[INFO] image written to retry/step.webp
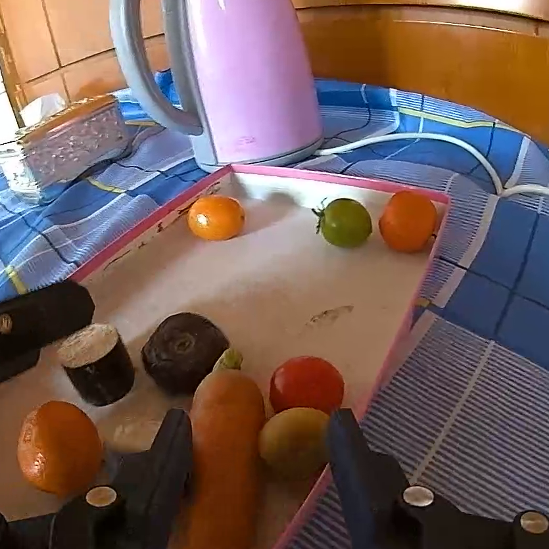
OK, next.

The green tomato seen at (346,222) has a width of 3 centimetres.
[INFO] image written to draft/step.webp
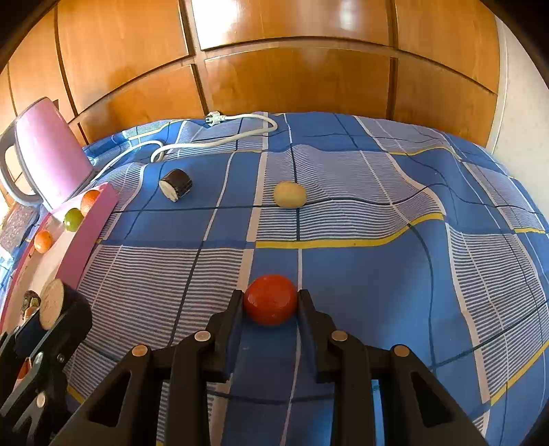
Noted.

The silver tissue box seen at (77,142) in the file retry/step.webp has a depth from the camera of 46 centimetres.
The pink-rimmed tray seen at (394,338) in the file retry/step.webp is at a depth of 16 centimetres.
